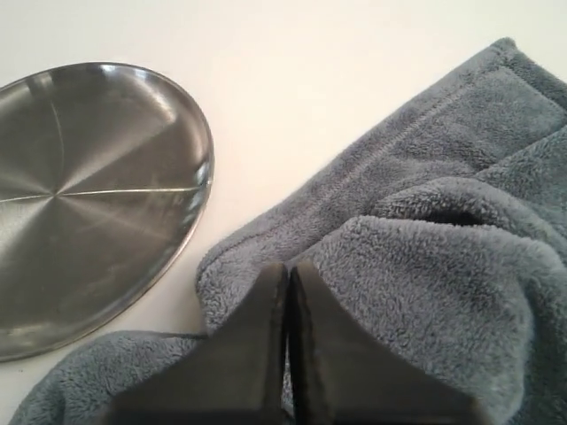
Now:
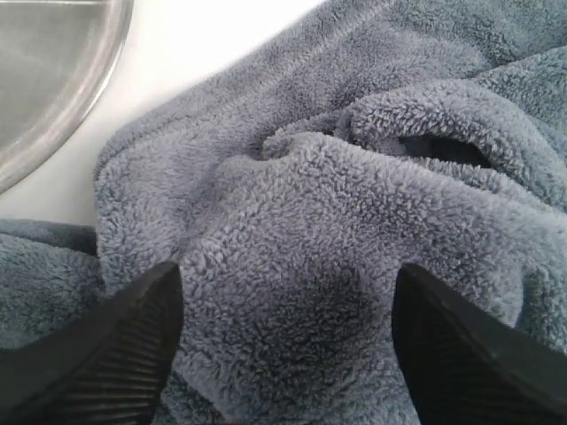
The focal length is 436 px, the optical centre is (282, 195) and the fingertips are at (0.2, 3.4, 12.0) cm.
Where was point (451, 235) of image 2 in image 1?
[458, 259]
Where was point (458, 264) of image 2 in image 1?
[469, 280]
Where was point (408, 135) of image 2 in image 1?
[421, 216]
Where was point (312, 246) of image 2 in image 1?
[362, 285]
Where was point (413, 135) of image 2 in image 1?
[424, 215]
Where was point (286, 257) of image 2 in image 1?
[345, 295]
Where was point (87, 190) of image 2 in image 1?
[184, 305]
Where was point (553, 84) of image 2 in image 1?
[526, 174]
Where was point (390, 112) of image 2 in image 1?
[403, 201]
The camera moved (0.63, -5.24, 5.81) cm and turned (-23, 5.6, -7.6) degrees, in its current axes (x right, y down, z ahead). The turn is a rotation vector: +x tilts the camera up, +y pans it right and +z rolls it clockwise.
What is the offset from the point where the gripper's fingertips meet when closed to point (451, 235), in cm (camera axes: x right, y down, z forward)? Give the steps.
Same point in image 1: (458, 259)
Lens distortion: small
Without the rotation = (458, 259) rotated by (23, -5.6, 7.6) degrees = (414, 102)
Disparity in y = 102 − 235 = -133 px
Pixels from centre = 102 − 195 = -93 px
Depth = (focal length × move down − pixels from centre × move ahead) / disparity = (436 × (-5.24) − (-93) × 5.81) / (-133) = (-2284.64 − (-540.33)) / (-133) = -1744.31 / (-133) = 13.1 cm
Right of the camera = (x − centre x) × depth / focal length = (451 − 282) × 13.1 / 436 = 5.1 cm
Down from the camera = (y − centre y) × depth / focal length = (235 − 195) × 13.1 / 436 = 1.2 cm
From the fingertips = (right, down, depth) − fingertips = (5.1, 1.2, 13.1) − (0.2, 3.4, 12.0) = (4.9, -2.2, 1.1) cm
Would the fingertips close on that exact spot? no
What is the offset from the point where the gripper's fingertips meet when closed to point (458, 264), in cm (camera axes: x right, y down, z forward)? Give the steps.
Same point in image 1: (469, 280)
Lens distortion: small
Without the rotation = (469, 280) rotated by (23, -5.6, 7.6) degrees = (418, 124)
Disparity in y = 124 − 264 = -140 px
Pixels from centre = 124 − 195 = -71 px
Depth = (focal length × move down − pixels from centre × move ahead) / disparity = (436 × (-5.24) − (-71) × 5.81) / (-140) = (-2284.64 − (-412.51)) / (-140) = -1872.13 / (-140) = 13.4 cm
Right of the camera = (x − centre x) × depth / focal length = (458 − 282) × 13.4 / 436 = 5.4 cm
Down from the camera = (y − centre y) × depth / focal length = (264 − 195) × 13.4 / 436 = 2.1 cm
From the fingertips = (right, down, depth) − fingertips = (5.4, 2.1, 13.4) − (0.2, 3.4, 12.0) = (5.2, -1.3, 1.4) cm
Would the fingertips close on that exact spot? no
